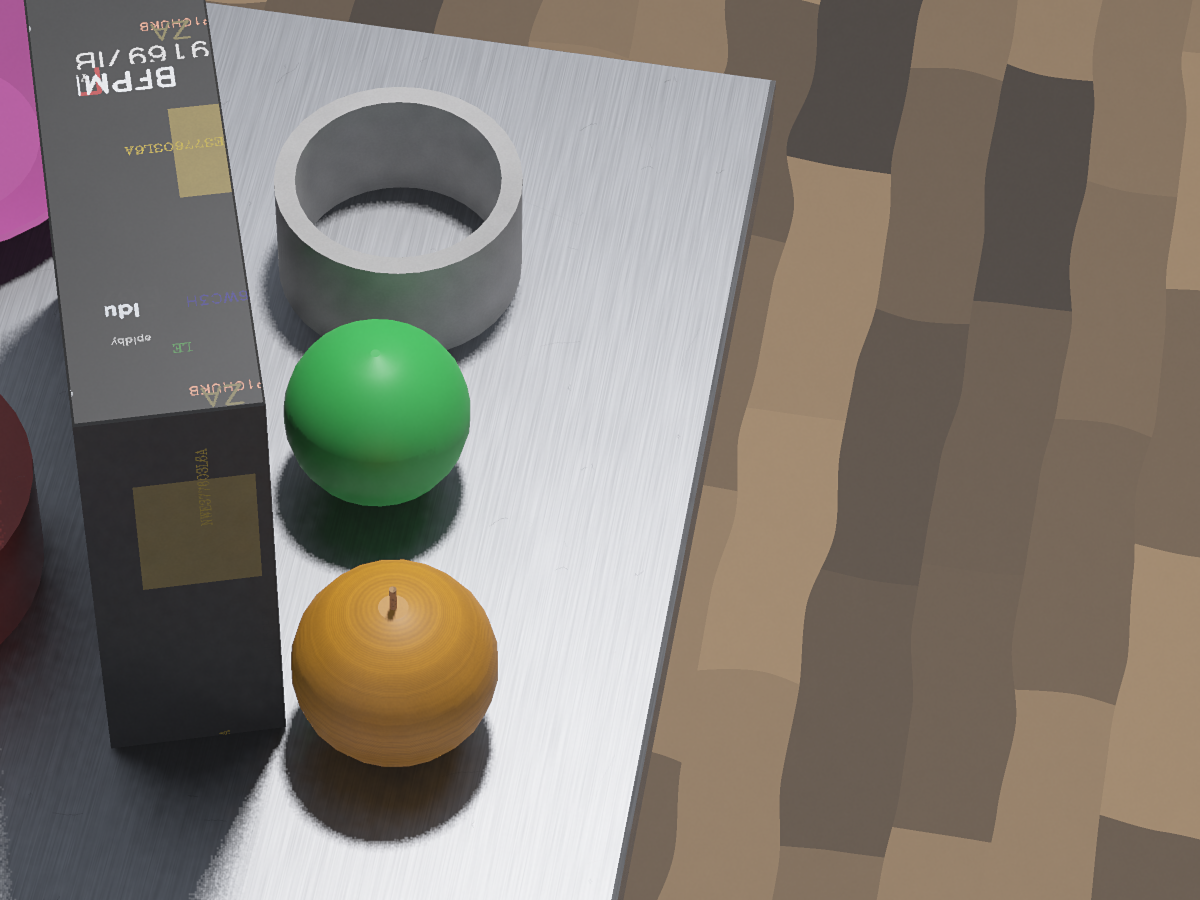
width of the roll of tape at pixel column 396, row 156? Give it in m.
~0.09 m
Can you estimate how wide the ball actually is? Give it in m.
~0.07 m
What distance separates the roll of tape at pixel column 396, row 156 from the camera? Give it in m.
~1.64 m
